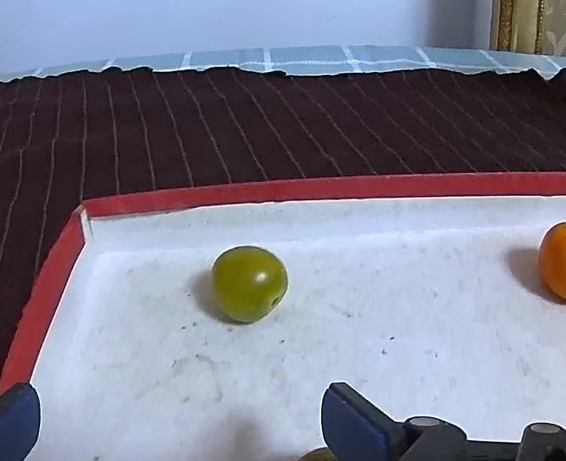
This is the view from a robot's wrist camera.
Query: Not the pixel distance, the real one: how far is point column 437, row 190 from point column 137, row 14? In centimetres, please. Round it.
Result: 70
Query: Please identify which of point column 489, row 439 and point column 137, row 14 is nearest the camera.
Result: point column 489, row 439
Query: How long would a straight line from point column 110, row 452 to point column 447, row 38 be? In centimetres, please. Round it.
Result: 82
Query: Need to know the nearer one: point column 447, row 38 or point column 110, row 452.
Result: point column 110, row 452
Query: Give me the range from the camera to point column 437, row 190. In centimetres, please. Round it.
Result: 30
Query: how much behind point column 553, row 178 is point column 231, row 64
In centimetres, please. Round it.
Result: 27
